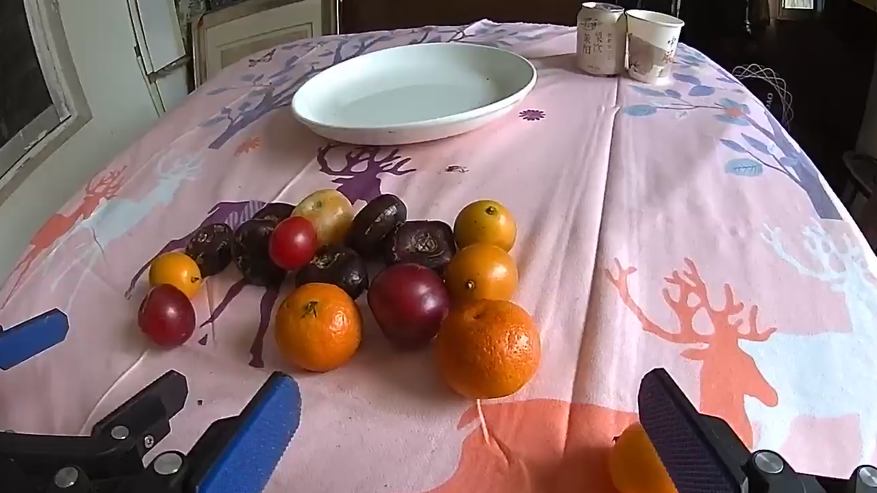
Would denying that the red fruit seen at (409, 303) is to the left of the paper cup be a mistake? Format: JSON
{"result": "yes"}

Suppose the picture is spun 180°: on which side of the red tomato seen at (291, 248) does the paper cup land, right or left? Format: JSON
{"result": "left"}

Which side edge, right or left, could the red tomato seen at (291, 248) reach only after the longer sideways trip? Format: JSON
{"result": "right"}

